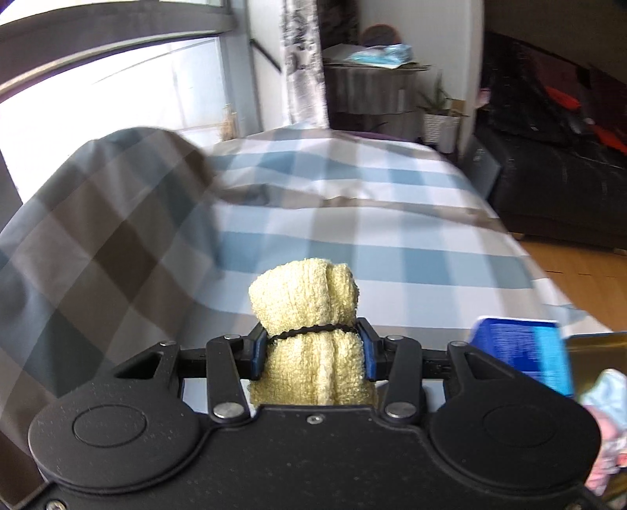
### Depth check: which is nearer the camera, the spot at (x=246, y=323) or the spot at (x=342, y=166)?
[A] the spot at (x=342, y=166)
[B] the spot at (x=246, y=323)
[B]

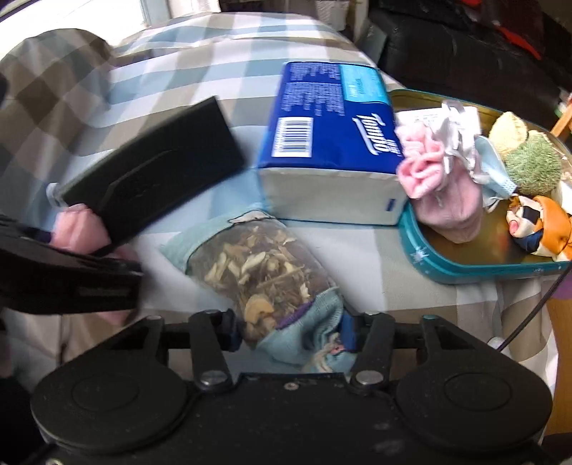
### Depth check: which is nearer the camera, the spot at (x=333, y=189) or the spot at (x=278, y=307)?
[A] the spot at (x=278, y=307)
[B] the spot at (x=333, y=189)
[A]

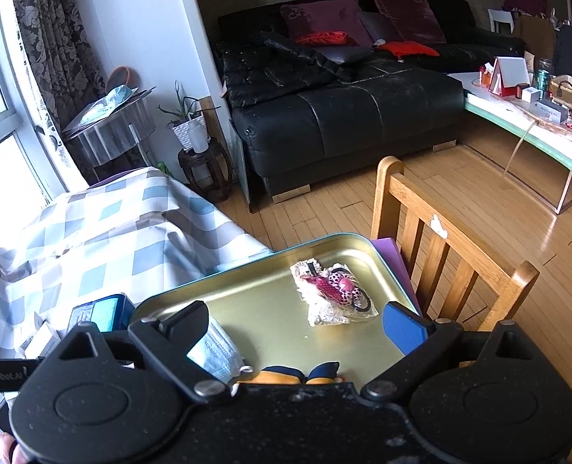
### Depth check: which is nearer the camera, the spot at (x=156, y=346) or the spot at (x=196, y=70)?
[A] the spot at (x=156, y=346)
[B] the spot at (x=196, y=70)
[A]

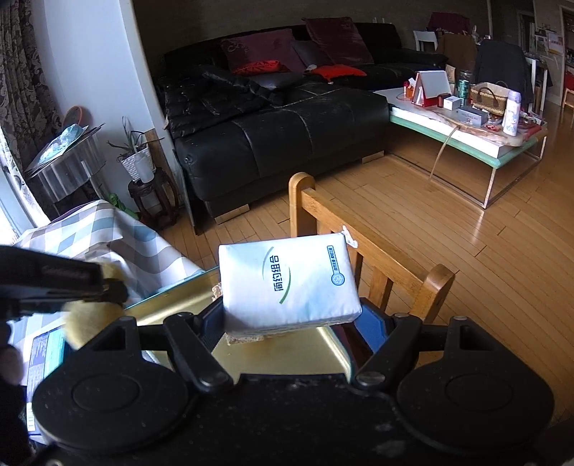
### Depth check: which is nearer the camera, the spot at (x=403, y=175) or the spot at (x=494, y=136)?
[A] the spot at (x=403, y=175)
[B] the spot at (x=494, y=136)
[B]

